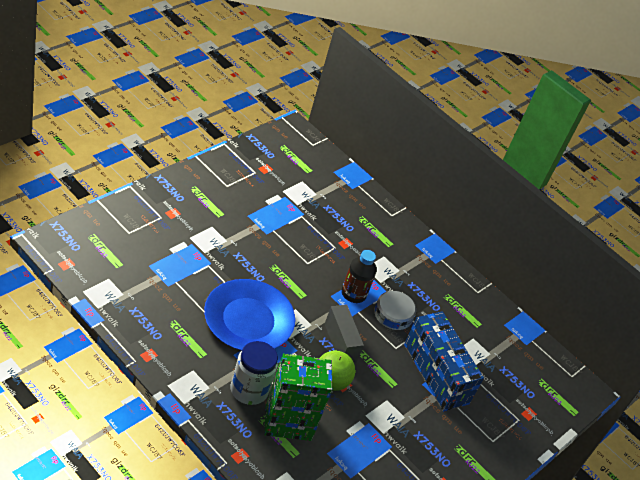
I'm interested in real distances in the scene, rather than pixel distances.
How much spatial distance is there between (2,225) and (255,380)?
160.3 cm

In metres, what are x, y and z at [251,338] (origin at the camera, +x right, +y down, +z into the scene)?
(-0.137, 0.197, 2.143)

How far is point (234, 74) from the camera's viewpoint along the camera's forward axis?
404.4 cm

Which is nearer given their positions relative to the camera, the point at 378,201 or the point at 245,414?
the point at 245,414

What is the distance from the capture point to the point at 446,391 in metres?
2.105

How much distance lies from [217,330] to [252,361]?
18.0 centimetres

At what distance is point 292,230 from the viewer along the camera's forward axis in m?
2.378

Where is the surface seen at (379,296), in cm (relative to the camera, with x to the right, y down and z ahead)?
(12.6, 11.9, 226.0)

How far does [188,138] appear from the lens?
3748 millimetres

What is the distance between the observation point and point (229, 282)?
7.257ft

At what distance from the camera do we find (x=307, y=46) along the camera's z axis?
4265 mm

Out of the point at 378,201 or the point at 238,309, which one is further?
the point at 378,201

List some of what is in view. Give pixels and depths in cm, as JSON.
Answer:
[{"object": "bottle", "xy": [359, 277], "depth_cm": 221.6}, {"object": "block", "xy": [344, 332], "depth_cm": 213.7}]

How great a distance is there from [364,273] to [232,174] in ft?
1.445

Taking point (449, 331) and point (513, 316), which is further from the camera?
point (513, 316)

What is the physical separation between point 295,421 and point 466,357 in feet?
1.248

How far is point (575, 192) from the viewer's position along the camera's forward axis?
4.021 m

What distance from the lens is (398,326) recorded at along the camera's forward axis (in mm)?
2234
